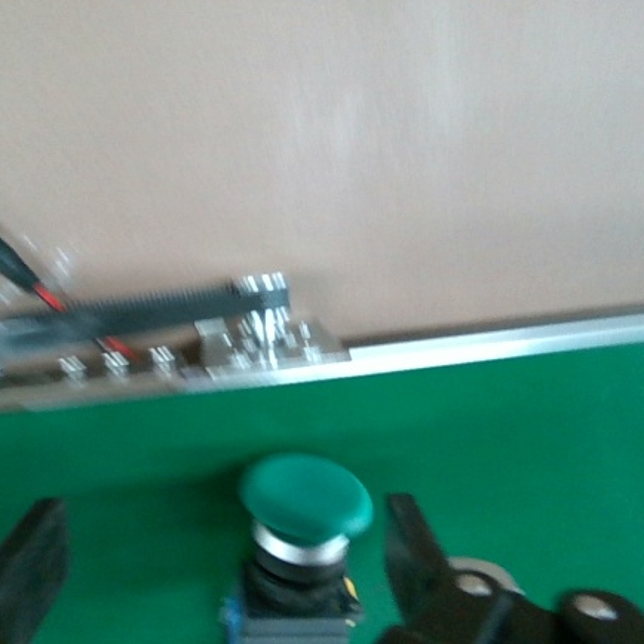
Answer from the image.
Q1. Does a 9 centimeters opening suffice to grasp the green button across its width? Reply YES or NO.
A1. YES

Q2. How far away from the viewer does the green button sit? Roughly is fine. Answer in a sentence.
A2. The depth at the green button is 18 centimeters.

